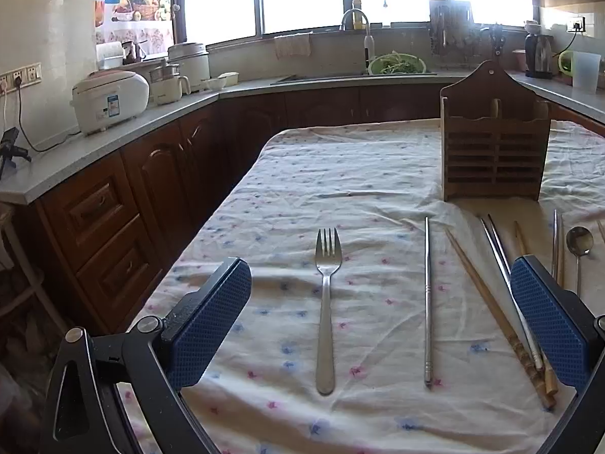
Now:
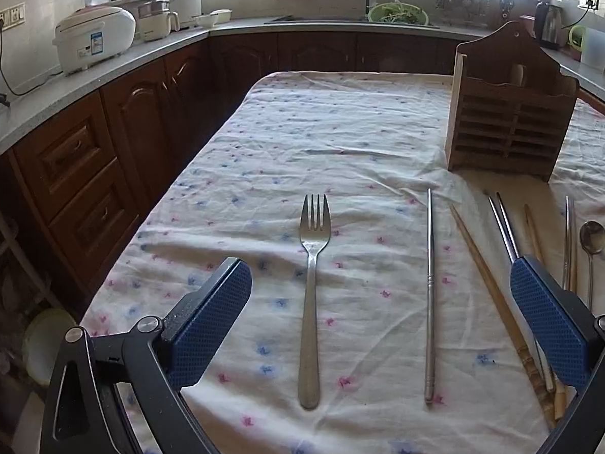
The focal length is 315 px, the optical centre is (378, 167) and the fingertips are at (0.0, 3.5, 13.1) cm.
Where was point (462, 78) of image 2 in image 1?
[445, 118]
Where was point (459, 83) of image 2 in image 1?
[444, 123]
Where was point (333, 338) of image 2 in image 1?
[345, 338]
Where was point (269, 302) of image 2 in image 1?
[292, 314]
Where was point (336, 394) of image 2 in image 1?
[348, 381]
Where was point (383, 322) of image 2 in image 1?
[387, 324]
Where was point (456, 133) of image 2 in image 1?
[446, 167]
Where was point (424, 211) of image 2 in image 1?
[422, 235]
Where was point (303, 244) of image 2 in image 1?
[318, 268]
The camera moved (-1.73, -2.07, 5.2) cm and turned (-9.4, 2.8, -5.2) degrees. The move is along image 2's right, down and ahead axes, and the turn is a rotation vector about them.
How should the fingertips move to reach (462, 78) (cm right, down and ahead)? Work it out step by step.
In image 1: (445, 118)
Lens distortion: too large to triangulate
Estimated depth ≈ 32.0 cm
Right of the camera ≈ 9.0 cm
Down from the camera ≈ -9.6 cm
Offset = (right, down, depth) − fingertips = (9.0, -9.6, 32.0) − (0.0, 3.5, 13.1) = (9.0, -13.1, 18.9) cm
Between the fingers? no
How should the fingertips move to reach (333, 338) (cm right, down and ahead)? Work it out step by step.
In image 1: (345, 338)
Lens distortion: significant, but it mostly cancels in the depth
Without the rotation = (345, 338) rotated by (9.4, -2.8, 5.2) degrees = (320, 273)
Shift in y = 273 − 338 = -65 px
Pixels from centre = 273 − 167 = 106 px
Depth = (focal length × move down − pixels from centre × move ahead) ÷ shift = (315 × (-2.07) − 106 × 5.2) ÷ (-65) = (-652.05 − 551.2) ÷ (-65) = -1203.25 ÷ (-65) = 18.5 cm
Right of the camera ≈ -3.0 cm
Down from the camera ≈ 11.3 cm
Offset = (right, down, depth) − fingertips = (-3.0, 11.3, 18.5) − (0.0, 3.5, 13.1) = (-3.0, 7.8, 5.4) cm
Between the fingers? no
